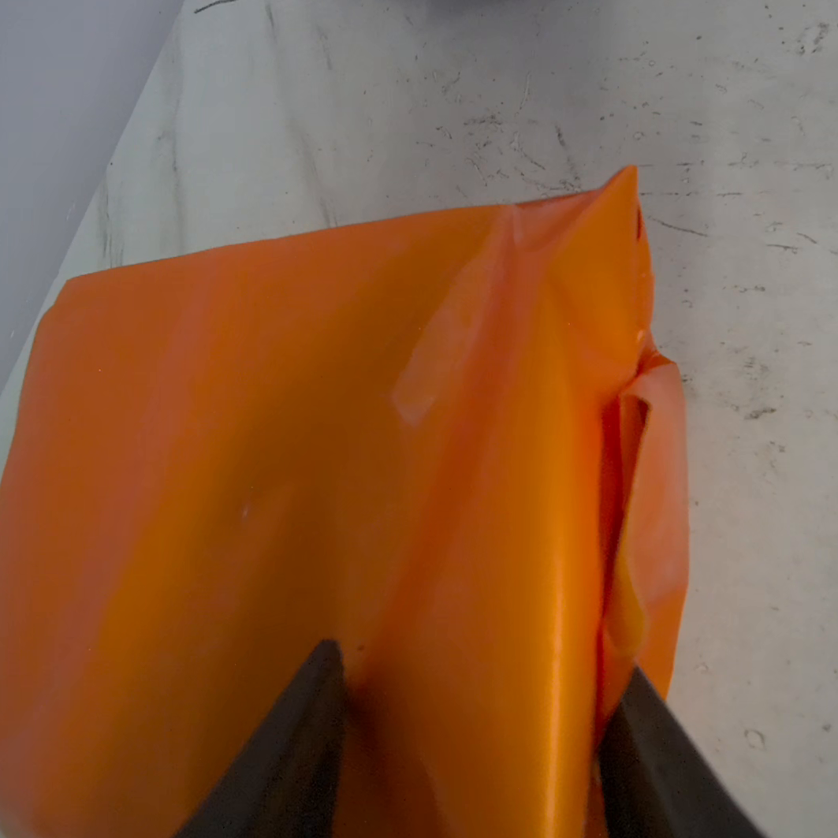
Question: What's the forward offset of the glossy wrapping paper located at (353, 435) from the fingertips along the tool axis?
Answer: 3.2 cm

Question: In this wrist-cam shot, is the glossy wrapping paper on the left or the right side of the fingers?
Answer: Left

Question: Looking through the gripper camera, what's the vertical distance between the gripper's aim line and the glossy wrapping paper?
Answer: 2.7 cm up

